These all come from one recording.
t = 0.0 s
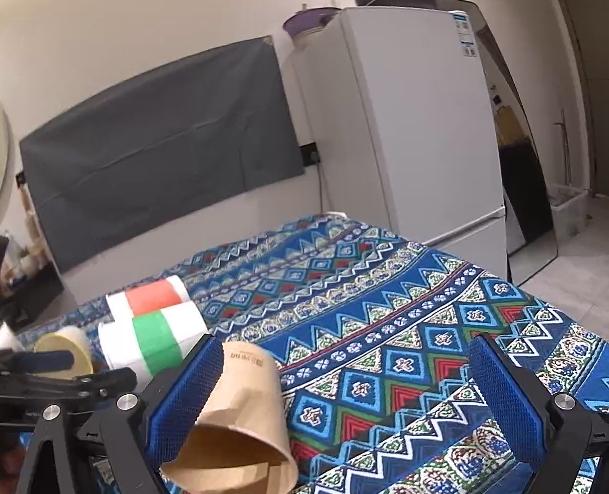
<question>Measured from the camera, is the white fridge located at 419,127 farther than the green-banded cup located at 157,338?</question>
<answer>yes</answer>
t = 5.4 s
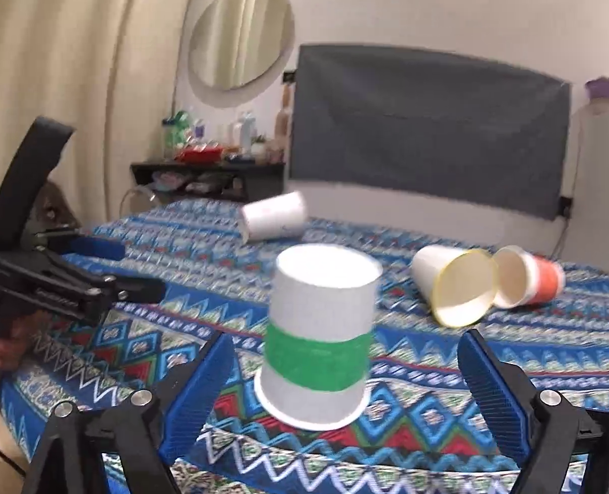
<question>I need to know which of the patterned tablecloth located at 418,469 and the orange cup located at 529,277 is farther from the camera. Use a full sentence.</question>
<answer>Of the patterned tablecloth located at 418,469 and the orange cup located at 529,277, the one sitting further away is the orange cup.</answer>
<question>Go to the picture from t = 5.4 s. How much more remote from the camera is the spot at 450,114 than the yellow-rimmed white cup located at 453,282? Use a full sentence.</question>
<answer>From the camera, the spot at 450,114 is more distant than the yellow-rimmed white cup located at 453,282 by 29.6 in.</answer>
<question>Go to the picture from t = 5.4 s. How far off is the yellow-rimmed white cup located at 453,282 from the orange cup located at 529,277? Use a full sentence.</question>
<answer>Taking depth into account, the orange cup located at 529,277 and the yellow-rimmed white cup located at 453,282 are 3.8 in apart.</answer>
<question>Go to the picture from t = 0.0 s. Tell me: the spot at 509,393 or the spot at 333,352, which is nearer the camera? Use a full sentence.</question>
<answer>When the spot at 509,393 and the spot at 333,352 are compared by distance to the camera, the closer is the spot at 509,393.</answer>
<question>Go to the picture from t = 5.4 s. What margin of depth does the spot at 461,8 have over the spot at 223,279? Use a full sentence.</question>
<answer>The difference in camera distance, the spot at 461,8 minus the spot at 223,279, is 20.9 in.</answer>
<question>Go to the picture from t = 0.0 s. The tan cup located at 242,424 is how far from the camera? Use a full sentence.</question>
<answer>The range from the camera to the tan cup located at 242,424 is 4.4 in.</answer>
